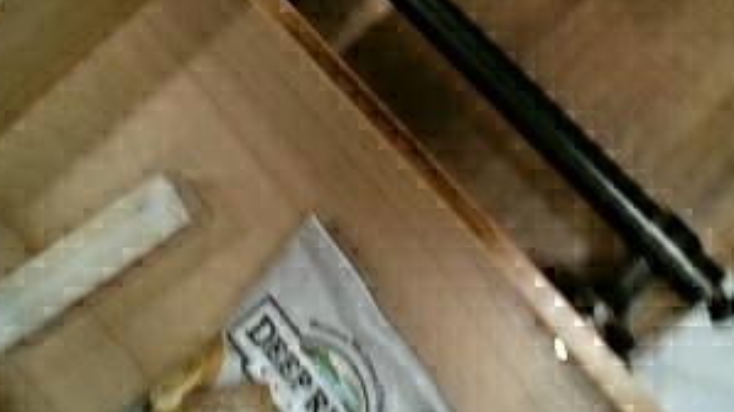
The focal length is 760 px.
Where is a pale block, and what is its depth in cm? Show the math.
Location: (77, 261)
Opposite edges: (64, 238), (97, 287)
Apparent size = sqrt((97 - 64)^2 + (287 - 238)^2) = 59 px
Real size ≈ 3.0 cm
Depth = focal length * real size / apparent size = 760 * 3.0 / 59 = 38.6 cm
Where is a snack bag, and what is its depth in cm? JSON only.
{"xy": [317, 361], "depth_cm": 35.8}
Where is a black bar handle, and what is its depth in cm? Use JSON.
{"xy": [502, 82], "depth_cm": 34.3}
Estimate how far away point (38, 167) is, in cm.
42.4
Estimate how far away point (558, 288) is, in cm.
32.1
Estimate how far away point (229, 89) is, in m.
0.42
